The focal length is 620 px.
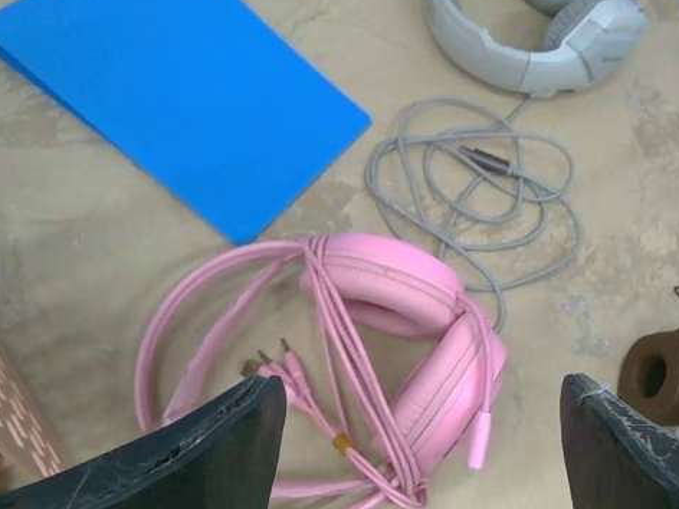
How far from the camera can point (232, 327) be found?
390mm

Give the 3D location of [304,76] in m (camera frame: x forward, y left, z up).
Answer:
(0.518, 0.025, 0.142)

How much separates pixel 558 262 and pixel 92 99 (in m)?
0.37

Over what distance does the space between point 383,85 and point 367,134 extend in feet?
0.18

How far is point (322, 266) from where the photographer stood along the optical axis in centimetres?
37.3

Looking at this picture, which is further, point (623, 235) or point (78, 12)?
point (623, 235)

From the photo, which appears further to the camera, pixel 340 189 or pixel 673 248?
pixel 673 248

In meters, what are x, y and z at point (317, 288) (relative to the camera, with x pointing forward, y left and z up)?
(0.371, 0.011, -0.020)

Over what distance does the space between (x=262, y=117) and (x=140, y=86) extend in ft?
0.28

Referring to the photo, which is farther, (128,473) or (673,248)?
(673,248)

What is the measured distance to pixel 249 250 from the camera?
39.9 cm

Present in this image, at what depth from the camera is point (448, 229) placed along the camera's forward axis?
494mm

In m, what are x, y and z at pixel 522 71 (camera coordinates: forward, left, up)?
(0.519, -0.158, 0.158)

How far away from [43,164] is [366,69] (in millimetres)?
253

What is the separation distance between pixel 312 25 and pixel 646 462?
52.0 centimetres

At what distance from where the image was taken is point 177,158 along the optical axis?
0.47m

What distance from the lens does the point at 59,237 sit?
0.43 m

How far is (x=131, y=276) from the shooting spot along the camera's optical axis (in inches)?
17.07

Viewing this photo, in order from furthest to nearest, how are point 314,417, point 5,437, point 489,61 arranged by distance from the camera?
point 489,61, point 314,417, point 5,437

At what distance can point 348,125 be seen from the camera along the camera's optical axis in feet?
1.68

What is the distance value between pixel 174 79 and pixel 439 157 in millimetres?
211

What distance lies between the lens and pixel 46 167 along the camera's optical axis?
17.81 inches

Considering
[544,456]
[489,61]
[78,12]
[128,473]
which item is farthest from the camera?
[489,61]
